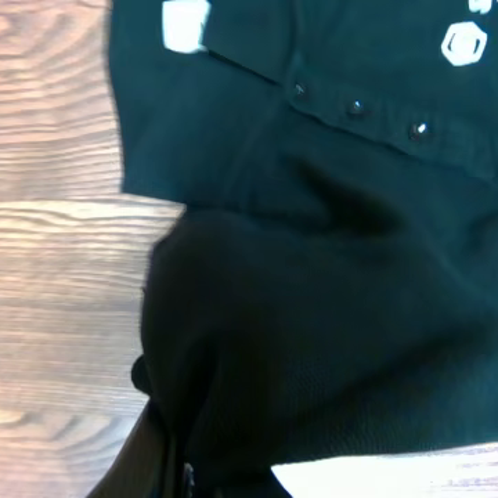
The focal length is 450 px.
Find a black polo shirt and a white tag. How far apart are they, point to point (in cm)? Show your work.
Black polo shirt: at (389, 143), depth ≈ 25.6 cm
White tag: at (180, 33), depth ≈ 27.7 cm
Difference in the image plane ≈ 14.1 cm
Depth difference = 27.7 - 25.6 = 2.1 cm
Total distance = √(difference in the image plane² + depth difference²) = √(14.1² + 2.1²) = 14.3 cm
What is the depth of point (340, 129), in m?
0.262
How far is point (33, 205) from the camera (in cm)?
31.6
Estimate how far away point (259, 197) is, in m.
0.270
